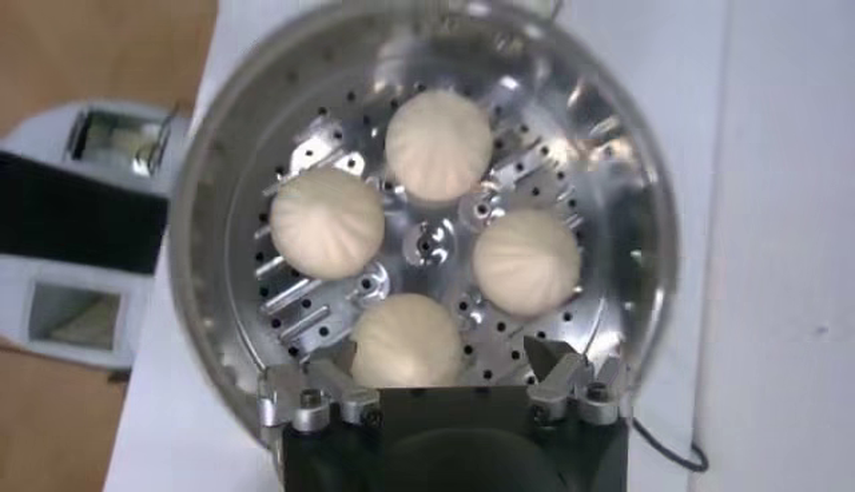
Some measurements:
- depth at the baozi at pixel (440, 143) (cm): 28.7
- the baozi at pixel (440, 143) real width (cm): 7.3
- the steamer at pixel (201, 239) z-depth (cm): 26.6
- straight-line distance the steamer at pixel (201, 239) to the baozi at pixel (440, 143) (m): 0.160
